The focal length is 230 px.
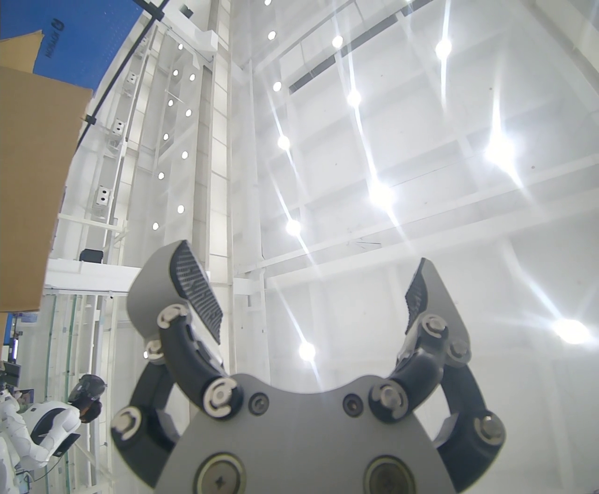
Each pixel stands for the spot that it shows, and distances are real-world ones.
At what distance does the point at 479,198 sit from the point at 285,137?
20.336 feet

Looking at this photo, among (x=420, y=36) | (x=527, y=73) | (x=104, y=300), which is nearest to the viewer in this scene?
(x=527, y=73)

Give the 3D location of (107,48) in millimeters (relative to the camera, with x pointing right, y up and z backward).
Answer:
(-1657, 1656, -1665)

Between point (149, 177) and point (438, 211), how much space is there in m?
11.278

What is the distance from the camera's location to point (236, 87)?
916.9 cm

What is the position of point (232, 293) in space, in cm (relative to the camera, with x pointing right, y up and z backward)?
(-261.4, -165.5, -799.7)

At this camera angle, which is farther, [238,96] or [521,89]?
[238,96]

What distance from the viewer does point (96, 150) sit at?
8.237 m

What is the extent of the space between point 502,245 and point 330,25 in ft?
28.532

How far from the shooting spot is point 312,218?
722.6cm

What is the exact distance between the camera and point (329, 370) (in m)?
6.370

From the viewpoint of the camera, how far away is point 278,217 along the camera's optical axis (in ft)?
25.651

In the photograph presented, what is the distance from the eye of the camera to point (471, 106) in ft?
16.881

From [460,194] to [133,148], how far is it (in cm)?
1232.9

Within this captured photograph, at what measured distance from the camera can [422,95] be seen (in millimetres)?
5754

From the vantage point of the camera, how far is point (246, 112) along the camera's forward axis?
28.731ft

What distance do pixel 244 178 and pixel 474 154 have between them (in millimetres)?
7233

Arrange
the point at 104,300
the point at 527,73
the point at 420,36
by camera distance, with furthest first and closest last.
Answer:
the point at 104,300 → the point at 420,36 → the point at 527,73

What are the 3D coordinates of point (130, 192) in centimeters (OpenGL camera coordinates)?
(-740.2, 232.0, -914.9)

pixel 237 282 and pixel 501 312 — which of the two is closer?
pixel 501 312

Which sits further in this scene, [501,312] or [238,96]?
[238,96]

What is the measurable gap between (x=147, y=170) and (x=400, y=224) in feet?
34.855

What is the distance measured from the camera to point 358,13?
6.730m
